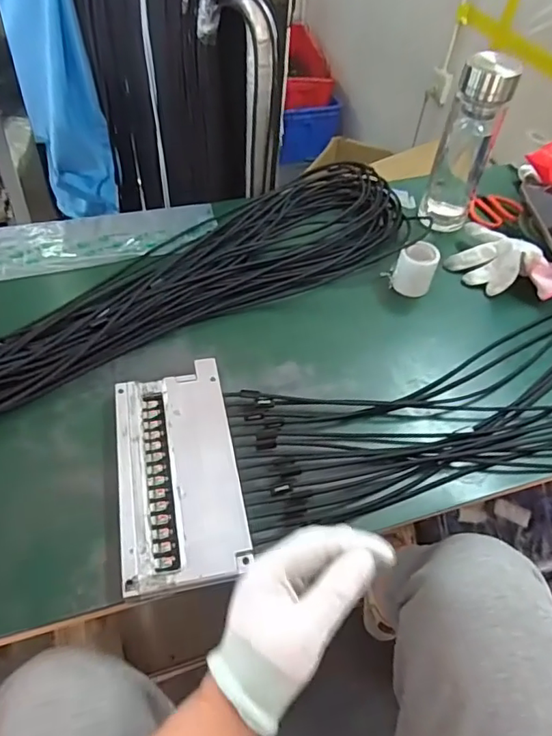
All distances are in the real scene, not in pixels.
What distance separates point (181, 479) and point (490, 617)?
0.27 m

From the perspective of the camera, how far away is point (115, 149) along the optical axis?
93.9 cm

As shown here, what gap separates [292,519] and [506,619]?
0.595ft

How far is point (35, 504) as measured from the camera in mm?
447

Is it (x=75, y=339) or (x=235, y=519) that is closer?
(x=235, y=519)

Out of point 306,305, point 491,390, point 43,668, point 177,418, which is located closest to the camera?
point 43,668

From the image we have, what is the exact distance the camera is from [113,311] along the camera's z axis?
1.811 ft

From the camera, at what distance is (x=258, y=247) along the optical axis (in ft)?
2.16

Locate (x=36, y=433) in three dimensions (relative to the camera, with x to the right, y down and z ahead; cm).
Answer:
(-21.8, 6.0, 48.7)

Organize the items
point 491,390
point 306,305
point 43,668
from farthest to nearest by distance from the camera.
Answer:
1. point 306,305
2. point 491,390
3. point 43,668

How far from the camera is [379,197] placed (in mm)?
729

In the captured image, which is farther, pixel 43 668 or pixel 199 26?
pixel 199 26

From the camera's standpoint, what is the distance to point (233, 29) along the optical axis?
2.107 ft

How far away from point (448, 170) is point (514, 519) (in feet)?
1.69

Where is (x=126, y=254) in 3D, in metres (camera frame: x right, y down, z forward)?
(-0.185, -0.140, 0.660)

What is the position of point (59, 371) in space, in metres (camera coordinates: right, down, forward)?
(-0.209, 0.003, 0.517)

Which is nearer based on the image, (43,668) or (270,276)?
(43,668)

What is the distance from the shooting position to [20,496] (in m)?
0.45

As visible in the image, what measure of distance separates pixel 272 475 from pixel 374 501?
9.5cm

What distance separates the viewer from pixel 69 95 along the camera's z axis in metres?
0.90

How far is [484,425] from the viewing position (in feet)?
1.72

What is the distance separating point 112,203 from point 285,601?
0.90 meters

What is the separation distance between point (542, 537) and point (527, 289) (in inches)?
14.90
